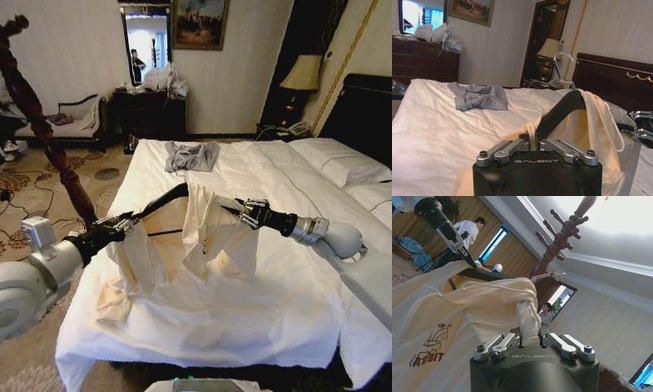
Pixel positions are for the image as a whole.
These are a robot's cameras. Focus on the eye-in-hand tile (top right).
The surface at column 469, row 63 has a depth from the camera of 3473 mm.
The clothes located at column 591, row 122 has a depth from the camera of 298 mm.
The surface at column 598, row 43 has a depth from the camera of 2217 mm.
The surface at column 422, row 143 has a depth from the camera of 698 mm.
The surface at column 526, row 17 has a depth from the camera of 3672 mm.
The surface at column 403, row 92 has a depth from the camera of 2528 mm.
